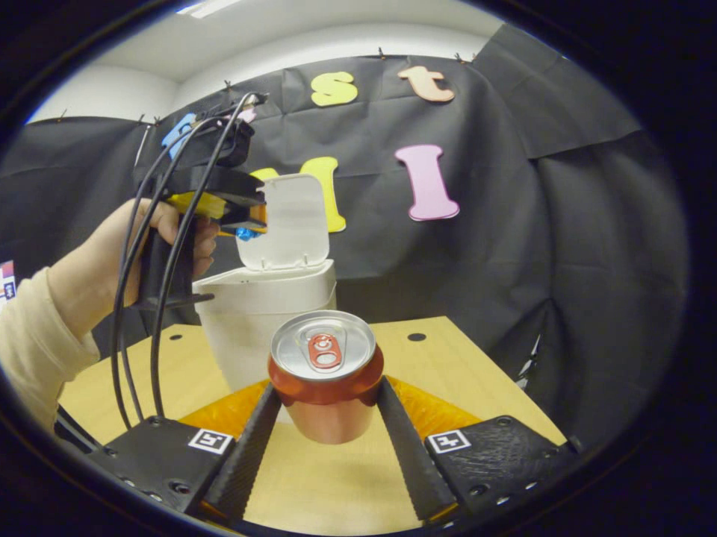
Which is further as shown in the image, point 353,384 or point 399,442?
point 353,384

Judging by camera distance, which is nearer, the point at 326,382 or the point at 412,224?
the point at 326,382

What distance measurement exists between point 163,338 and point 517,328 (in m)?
1.362

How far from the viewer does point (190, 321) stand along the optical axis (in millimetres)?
850

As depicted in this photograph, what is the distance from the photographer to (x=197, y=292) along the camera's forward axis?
0.266 m

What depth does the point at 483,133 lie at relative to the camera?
2.117 ft

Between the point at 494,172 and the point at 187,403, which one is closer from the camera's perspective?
the point at 187,403

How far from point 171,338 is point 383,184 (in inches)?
39.96

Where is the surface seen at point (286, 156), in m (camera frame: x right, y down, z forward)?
(-0.254, -0.474, 0.766)

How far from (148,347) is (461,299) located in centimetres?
115.1

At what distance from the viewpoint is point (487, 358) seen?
0.468 m

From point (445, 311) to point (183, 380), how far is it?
837mm

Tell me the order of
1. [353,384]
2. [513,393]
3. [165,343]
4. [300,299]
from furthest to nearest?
[165,343] > [513,393] > [300,299] > [353,384]

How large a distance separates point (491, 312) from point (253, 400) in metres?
0.839

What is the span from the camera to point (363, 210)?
29.81 inches

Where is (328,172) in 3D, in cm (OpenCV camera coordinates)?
(-9.6, -37.6, 75.7)

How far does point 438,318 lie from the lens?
78.0 cm

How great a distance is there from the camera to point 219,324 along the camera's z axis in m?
0.274

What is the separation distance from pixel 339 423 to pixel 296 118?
3.409ft

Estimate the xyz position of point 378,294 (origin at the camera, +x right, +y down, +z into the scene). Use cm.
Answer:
(6.6, 9.6, 78.7)

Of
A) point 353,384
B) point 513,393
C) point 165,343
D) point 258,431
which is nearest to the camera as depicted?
point 258,431

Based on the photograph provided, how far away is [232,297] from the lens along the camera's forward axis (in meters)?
0.264

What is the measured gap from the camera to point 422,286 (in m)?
0.773
